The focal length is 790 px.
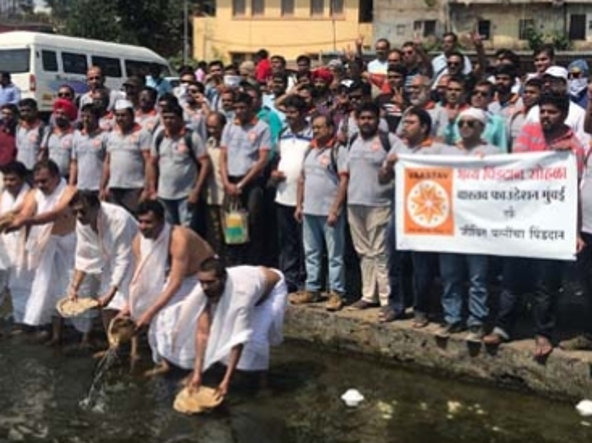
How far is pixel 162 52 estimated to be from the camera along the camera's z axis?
162 ft

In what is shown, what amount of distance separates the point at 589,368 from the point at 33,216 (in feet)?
16.6

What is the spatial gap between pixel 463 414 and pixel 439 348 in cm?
84

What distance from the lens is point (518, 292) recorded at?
6.64 metres

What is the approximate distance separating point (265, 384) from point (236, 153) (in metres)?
2.54

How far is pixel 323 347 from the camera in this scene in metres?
7.58

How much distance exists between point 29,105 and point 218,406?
17.9 ft

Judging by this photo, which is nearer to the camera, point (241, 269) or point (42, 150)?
point (241, 269)

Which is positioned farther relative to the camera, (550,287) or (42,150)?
(42,150)

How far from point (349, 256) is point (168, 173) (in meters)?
2.10

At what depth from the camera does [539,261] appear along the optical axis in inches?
251

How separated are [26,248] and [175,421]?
2.75 metres

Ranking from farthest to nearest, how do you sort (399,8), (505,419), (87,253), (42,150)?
1. (399,8)
2. (42,150)
3. (87,253)
4. (505,419)

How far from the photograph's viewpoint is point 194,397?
6117 millimetres

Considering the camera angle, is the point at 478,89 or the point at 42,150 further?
the point at 42,150

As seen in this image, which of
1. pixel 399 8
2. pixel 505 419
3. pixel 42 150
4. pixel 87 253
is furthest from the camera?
pixel 399 8

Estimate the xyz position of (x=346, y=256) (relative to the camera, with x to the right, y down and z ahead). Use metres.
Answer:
(0.52, 0.36, 8.08)

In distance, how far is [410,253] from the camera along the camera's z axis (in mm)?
7371

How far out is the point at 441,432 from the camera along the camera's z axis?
5.79m

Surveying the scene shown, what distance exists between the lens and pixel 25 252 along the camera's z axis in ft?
25.5

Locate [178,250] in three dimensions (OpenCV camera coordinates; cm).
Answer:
(-96, 24, 652)

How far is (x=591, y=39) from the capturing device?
135 feet

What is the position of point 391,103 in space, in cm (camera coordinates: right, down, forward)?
(101, -125, 824)
